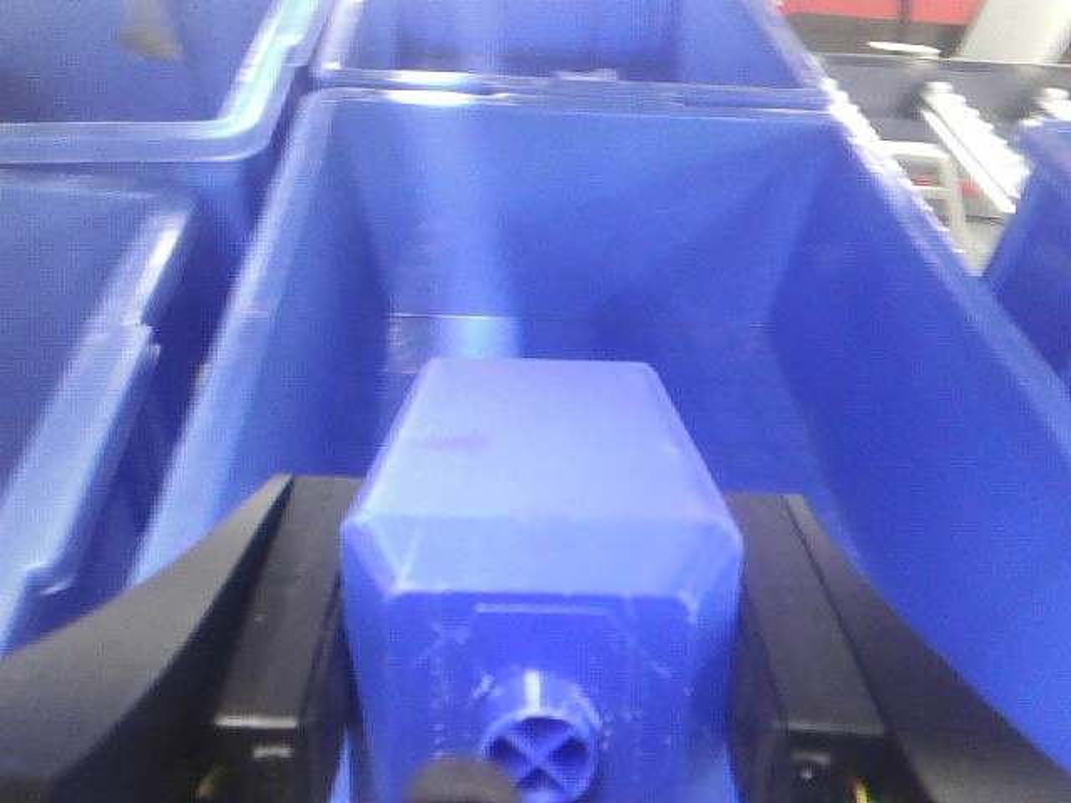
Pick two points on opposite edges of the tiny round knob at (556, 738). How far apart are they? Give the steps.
Actual size ≈ 1.1 cm
Edges: (485, 733), (598, 742)
Apparent size = √((598 − 485)² + (742 − 733)²) = 113 px
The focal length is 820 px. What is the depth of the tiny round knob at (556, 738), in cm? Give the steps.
Distance = focal length × actual size ÷ apparent size = 820 × 1.1 ÷ 113 = 8.0 cm
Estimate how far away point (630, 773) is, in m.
0.087
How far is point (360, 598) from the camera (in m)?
0.084
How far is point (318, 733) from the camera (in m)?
0.079
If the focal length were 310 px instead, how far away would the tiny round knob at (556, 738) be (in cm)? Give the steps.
Distance = focal length × actual size ÷ apparent size = 310 × 1.1 ÷ 113 = 3.0 cm
